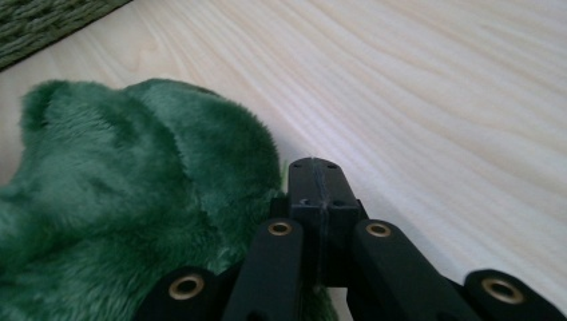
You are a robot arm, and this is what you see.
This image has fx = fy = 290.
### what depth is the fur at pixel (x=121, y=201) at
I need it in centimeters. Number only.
8.9

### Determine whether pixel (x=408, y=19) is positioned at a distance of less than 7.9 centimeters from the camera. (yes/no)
No.

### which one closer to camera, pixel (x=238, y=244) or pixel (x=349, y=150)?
pixel (x=238, y=244)

